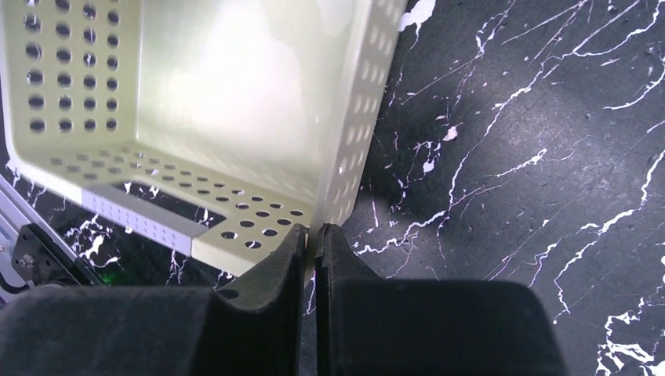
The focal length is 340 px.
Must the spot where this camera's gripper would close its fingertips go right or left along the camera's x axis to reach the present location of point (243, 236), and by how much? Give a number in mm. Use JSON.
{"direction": "left", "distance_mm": 39}

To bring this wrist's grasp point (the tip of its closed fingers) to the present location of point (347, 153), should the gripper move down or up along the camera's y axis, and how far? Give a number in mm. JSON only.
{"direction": "up", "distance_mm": 35}

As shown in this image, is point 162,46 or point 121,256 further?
point 121,256

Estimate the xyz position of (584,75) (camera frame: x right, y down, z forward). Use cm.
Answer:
(12.3, -5.7, 16.4)

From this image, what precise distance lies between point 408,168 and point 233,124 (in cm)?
12.3

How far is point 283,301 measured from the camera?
0.226 feet

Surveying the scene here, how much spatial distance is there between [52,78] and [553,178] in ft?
0.951

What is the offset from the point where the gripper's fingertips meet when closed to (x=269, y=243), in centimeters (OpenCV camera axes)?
(-2.5, 1.0, 3.0)

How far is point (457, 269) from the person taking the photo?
0.674 feet

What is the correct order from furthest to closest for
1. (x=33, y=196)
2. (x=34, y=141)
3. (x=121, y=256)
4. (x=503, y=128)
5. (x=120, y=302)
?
(x=33, y=196), (x=121, y=256), (x=34, y=141), (x=503, y=128), (x=120, y=302)

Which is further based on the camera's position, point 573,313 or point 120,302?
point 573,313

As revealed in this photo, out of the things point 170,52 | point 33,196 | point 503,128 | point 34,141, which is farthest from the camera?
point 33,196

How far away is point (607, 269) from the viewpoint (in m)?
0.177

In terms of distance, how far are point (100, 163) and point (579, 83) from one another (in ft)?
0.918

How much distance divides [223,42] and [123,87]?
0.084m

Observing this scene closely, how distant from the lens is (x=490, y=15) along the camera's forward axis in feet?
0.567

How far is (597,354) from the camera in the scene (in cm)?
18.7

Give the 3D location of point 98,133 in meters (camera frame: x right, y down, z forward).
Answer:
(-0.164, -0.041, 0.236)

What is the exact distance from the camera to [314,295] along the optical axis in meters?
0.246

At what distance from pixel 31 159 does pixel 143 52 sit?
0.103 metres

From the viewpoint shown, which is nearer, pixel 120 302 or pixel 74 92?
pixel 120 302

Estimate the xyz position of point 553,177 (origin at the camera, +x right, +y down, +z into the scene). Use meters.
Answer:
(0.116, -0.007, 0.177)

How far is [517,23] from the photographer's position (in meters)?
0.169

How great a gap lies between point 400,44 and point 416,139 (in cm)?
5.5

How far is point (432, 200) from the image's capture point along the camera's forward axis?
203 millimetres

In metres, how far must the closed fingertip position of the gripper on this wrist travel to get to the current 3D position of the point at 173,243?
0.076

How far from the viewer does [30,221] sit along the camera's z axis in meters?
0.362
